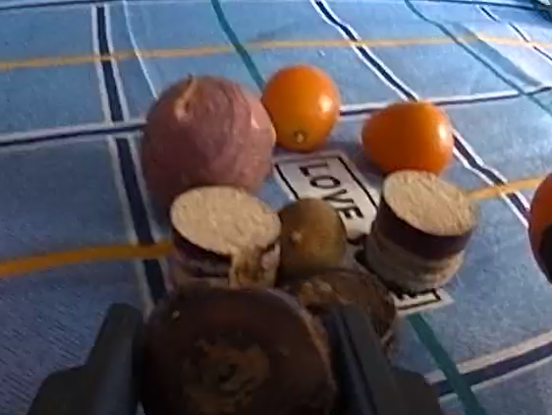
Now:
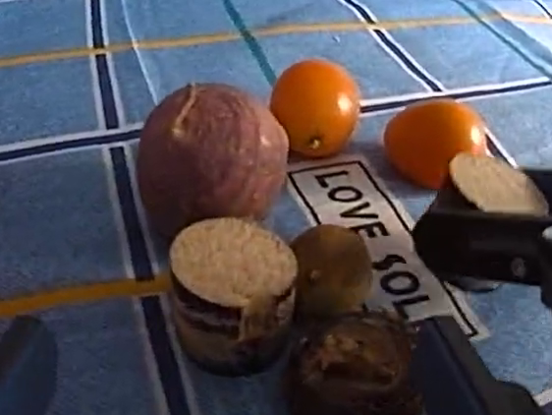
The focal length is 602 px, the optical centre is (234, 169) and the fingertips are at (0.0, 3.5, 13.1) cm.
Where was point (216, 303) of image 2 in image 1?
[211, 250]
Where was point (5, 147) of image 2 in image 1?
[19, 134]
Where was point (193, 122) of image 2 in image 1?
[194, 105]
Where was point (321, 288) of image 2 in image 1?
[301, 250]
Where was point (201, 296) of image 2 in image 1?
[198, 244]
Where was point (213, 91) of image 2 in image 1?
[211, 81]
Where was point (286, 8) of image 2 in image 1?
[275, 25]
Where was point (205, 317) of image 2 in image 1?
[201, 264]
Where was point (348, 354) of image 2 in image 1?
[325, 297]
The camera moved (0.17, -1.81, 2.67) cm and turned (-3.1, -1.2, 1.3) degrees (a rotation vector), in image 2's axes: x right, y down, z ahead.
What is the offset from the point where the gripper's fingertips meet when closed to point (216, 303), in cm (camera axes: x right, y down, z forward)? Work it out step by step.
Match in image 1: (211, 250)
Lens distortion: small
Without the rotation = (211, 250) rotated by (3.1, 1.2, -1.3) degrees = (225, 217)
Disparity in y = 217 − 303 = -86 px
Pixels from centre = 217 − 169 = 48 px
Depth = (focal length × move down − pixels from centre × move ahead) ÷ disparity = (602 × (-1.81) − 48 × 2.67) ÷ (-86) = (-1089.62 − 128.16) ÷ (-86) = -1217.78 ÷ (-86) = 14.2 cm
Right of the camera = (x − centre x) × depth ÷ focal length = (216 − 234) × 14.2 ÷ 602 = -0.4 cm
Down from the camera = (y − centre y) × depth ÷ focal length = (303 − 169) × 14.2 ÷ 602 = 3.2 cm
From the fingertips = (right, down, depth) − fingertips = (-0.4, 3.2, 14.2) − (0.0, 3.5, 13.1) = (-0.4, -0.3, 1.1) cm
Between the fingers? maybe
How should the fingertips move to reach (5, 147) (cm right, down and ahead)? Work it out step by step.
Match in image 1: (19, 134)
Lens distortion: significant, but it mostly cancels in the depth
Without the rotation = (19, 134) rotated by (3.1, 1.2, -1.3) degrees = (31, 106)
Disparity in y = 106 − 147 = -41 px
Pixels from centre = 106 − 169 = -63 px
Depth = (focal length × move down − pixels from centre × move ahead) ÷ disparity = (602 × (-1.81) − (-63) × 2.67) ÷ (-41) = (-1089.62 − (-168.21)) ÷ (-41) = -921.41 ÷ (-41) = 22.5 cm
Right of the camera ≈ -9.0 cm
Down from the camera ≈ -0.9 cm
From the fingertips = (right, down, depth) − fingertips = (-9.0, -0.9, 22.5) − (0.0, 3.5, 13.1) = (-9.0, -4.4, 9.4) cm
Between the fingers? no
